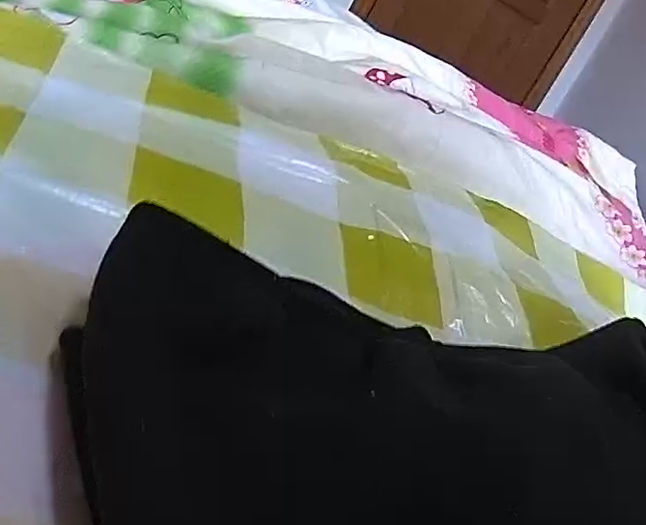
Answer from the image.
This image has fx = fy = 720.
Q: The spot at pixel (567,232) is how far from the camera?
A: Estimated at 55.6 cm.
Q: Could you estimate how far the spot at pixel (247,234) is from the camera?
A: I'd estimate 32.6 cm.
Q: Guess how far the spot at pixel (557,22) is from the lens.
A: The depth is 272.6 cm.
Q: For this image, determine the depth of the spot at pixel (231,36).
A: Its depth is about 48.8 cm.
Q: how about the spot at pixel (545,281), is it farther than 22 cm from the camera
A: Yep.
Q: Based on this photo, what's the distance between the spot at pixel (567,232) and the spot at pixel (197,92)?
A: Estimated: 30.9 cm.
